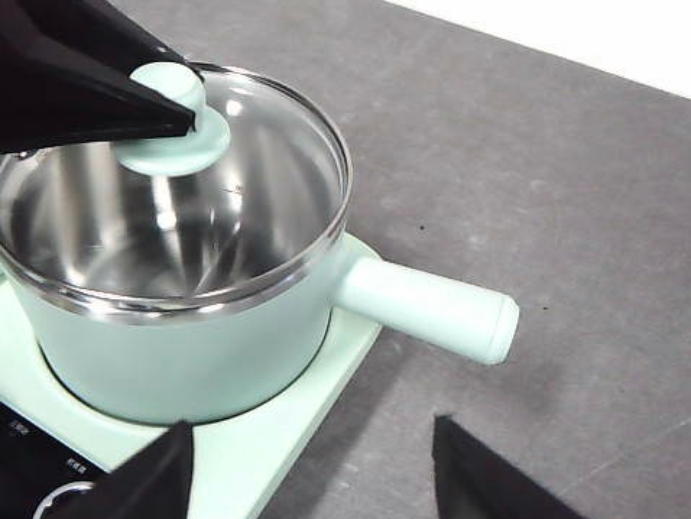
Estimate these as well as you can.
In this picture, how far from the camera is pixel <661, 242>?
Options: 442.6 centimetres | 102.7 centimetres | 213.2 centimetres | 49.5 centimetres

49.5 centimetres

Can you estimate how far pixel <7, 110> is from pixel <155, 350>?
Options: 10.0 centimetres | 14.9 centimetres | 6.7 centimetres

10.0 centimetres

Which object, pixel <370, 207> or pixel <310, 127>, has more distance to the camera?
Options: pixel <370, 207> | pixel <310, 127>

pixel <370, 207>

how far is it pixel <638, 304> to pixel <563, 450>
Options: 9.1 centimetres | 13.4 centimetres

13.4 centimetres

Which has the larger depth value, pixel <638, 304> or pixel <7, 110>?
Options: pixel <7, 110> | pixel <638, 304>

pixel <638, 304>

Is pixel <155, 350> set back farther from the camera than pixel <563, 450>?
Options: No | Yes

No

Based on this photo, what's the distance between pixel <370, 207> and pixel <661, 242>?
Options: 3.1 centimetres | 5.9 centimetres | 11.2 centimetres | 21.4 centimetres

21.4 centimetres

